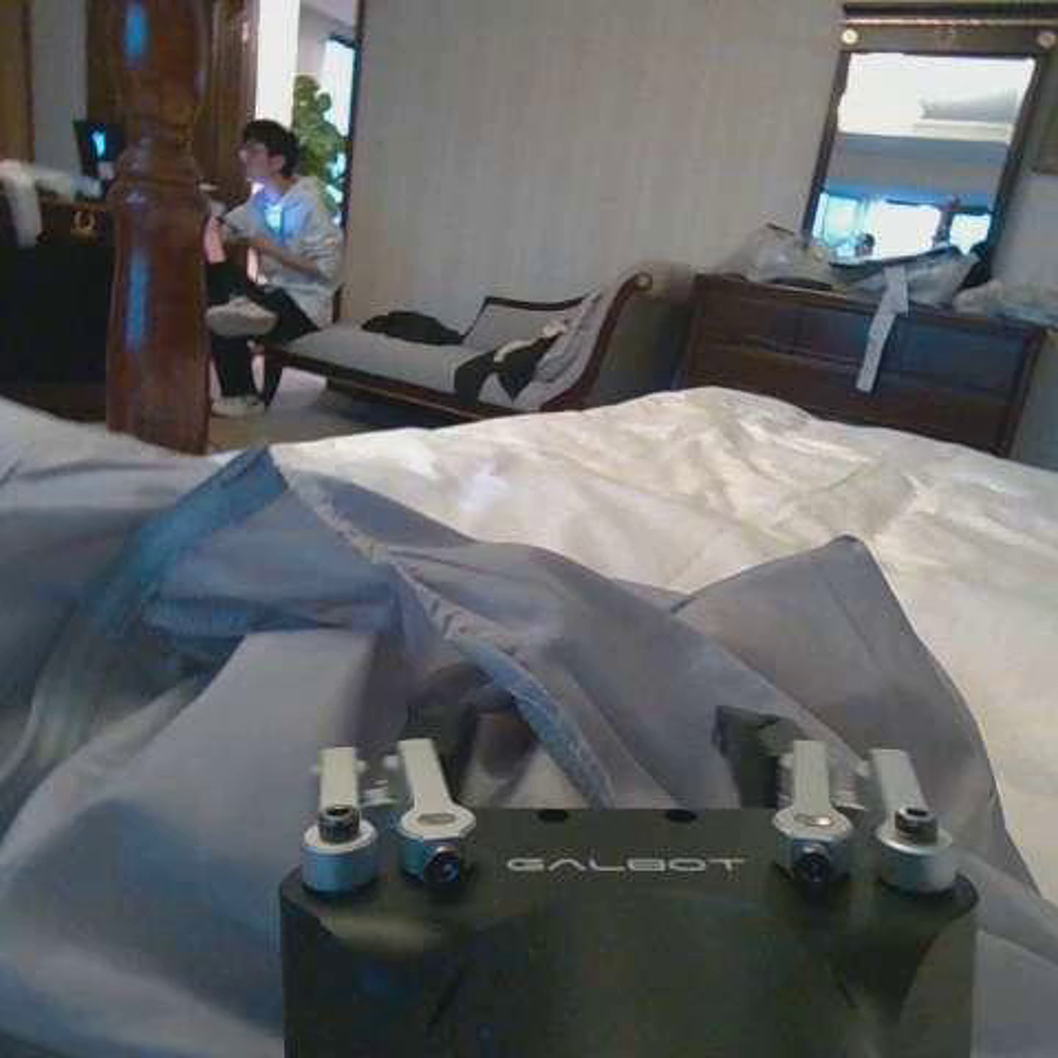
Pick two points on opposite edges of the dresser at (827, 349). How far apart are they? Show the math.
True size: about 114.1 cm
Opposite edges: (692, 321), (1026, 392)
Size in pixels = sqrt((1026 - 692)^2 + (392 - 321)^2) = 341 px
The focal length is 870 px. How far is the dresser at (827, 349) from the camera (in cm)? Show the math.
Depth = focal length * true size / size in pixels = 870 * 114.1 / 341 = 291.1 cm
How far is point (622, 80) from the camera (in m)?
3.651
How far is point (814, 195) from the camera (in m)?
3.308
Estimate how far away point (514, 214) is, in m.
4.016
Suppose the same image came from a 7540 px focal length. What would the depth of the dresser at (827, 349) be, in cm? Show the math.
Depth = focal length * true size / size in pixels = 7540 * 114.1 / 341 = 2522.9 cm
